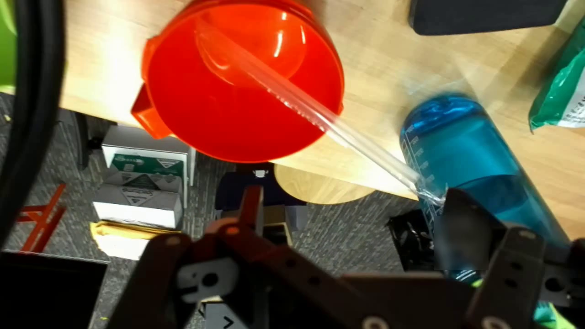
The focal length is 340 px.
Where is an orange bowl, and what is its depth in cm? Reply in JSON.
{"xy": [219, 123], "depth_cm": 29.6}
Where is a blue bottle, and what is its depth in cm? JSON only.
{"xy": [480, 141], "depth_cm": 29.9}
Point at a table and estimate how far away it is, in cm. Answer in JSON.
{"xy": [374, 55], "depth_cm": 30.7}
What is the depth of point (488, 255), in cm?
12.7
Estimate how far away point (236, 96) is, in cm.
31.8
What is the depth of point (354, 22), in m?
0.283
